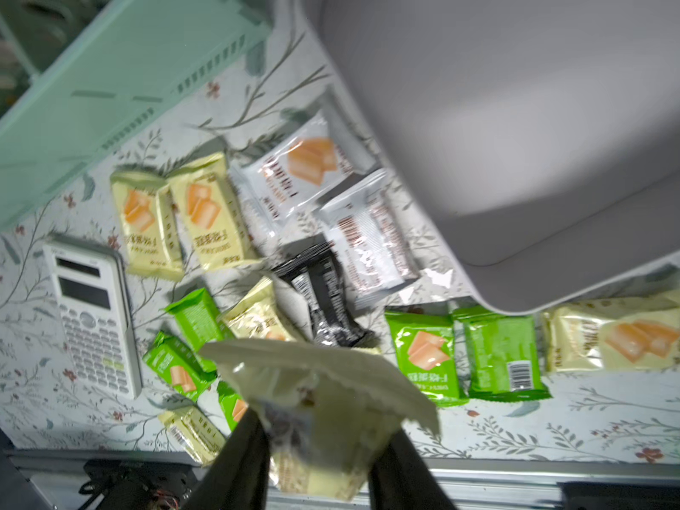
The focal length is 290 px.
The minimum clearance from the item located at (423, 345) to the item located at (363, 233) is 2.1 cm.
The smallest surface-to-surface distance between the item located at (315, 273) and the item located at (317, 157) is 2.4 cm.
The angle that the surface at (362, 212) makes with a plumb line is 84 deg.
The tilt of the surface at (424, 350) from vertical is 86 deg.
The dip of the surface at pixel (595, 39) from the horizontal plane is 0 deg.
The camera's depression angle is 64 deg.
